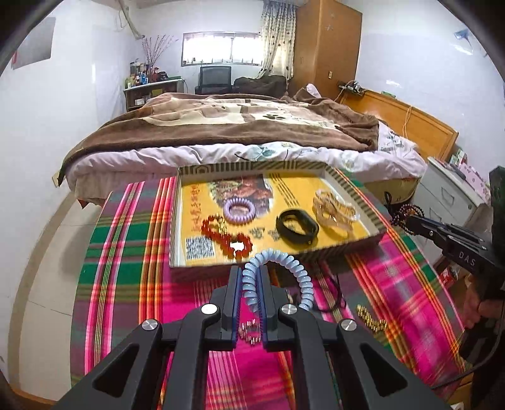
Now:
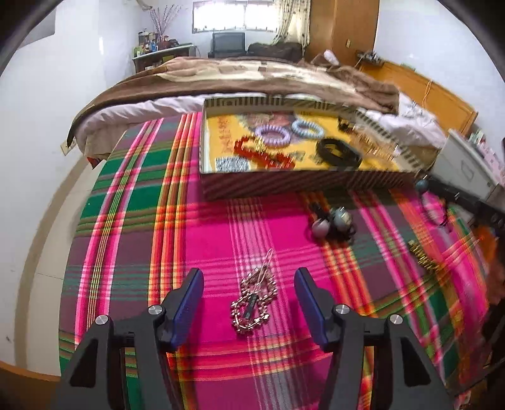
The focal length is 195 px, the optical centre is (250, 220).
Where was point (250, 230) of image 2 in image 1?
hidden
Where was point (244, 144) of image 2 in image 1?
[210, 224]
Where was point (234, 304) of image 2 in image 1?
hidden
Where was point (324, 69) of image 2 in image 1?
[306, 105]
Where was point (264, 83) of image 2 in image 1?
[244, 129]
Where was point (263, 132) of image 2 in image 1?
[229, 207]
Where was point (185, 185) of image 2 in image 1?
[161, 265]
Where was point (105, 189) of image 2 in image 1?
[97, 259]
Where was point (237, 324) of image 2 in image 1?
hidden
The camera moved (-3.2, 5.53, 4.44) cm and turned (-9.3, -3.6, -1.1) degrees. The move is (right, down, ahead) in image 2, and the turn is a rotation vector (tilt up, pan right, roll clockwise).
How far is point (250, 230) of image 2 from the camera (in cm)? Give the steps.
In image 1: hidden, so can't triangulate
Depth ≈ 16.7 cm
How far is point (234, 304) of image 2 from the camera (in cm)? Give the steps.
In image 1: hidden, so can't triangulate
Depth ≈ 12.5 cm
